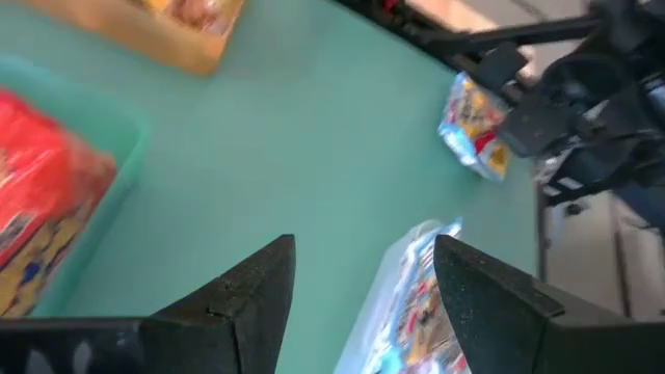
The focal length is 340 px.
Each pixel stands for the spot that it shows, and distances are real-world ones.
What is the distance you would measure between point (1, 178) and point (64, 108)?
138 millimetres

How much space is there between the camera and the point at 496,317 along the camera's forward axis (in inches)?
2.84

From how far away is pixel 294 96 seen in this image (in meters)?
0.398

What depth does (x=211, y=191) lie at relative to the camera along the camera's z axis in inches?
12.73

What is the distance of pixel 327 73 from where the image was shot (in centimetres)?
42.9

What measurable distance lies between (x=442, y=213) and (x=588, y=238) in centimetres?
199.7

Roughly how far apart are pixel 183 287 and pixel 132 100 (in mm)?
186

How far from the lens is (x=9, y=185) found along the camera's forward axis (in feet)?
0.613

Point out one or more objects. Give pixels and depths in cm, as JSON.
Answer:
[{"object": "yellow-and-red noodle packet", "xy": [473, 131], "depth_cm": 45.9}]

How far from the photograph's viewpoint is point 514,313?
66mm

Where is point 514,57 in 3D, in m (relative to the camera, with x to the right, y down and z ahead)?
(0.233, -0.173, 0.433)

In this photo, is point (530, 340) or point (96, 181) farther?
point (96, 181)

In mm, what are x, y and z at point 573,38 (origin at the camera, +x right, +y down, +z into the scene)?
(303, -194, 424)

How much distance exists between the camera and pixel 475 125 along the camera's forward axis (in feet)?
1.527

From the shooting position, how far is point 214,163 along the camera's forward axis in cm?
33.3

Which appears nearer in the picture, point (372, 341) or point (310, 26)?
point (372, 341)

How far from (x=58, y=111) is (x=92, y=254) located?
0.433 feet
